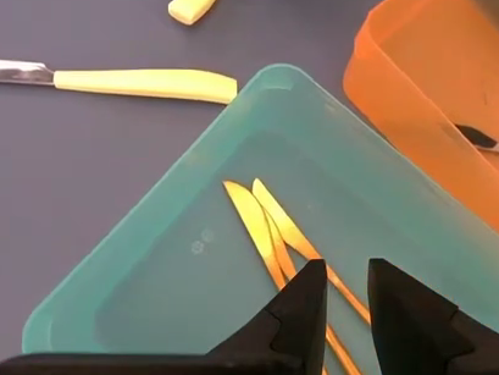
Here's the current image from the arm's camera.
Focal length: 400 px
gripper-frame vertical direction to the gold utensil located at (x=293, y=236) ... down
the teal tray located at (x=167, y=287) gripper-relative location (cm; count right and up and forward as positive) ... [-9.3, -6.9, 10.4]
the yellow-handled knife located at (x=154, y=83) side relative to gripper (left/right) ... left
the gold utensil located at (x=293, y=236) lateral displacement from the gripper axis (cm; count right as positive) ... -2.1
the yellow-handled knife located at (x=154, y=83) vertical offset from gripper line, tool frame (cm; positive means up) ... 4.3
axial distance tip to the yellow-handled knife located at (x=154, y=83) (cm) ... 16.2
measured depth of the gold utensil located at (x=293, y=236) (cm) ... 25.6
